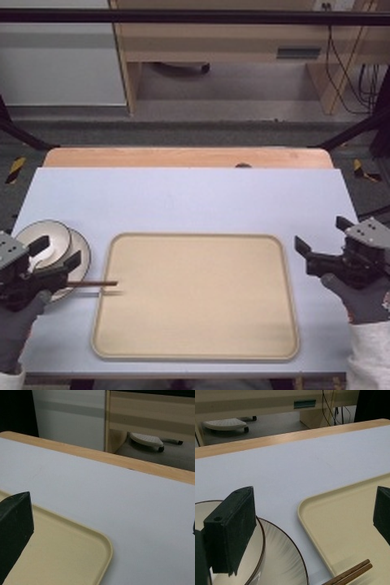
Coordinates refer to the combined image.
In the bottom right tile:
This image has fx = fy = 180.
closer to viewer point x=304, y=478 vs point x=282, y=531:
point x=282, y=531
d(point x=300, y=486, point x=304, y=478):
0.026 m
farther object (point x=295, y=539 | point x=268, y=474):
point x=268, y=474
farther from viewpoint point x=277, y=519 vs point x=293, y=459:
point x=293, y=459
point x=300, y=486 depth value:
0.328 m
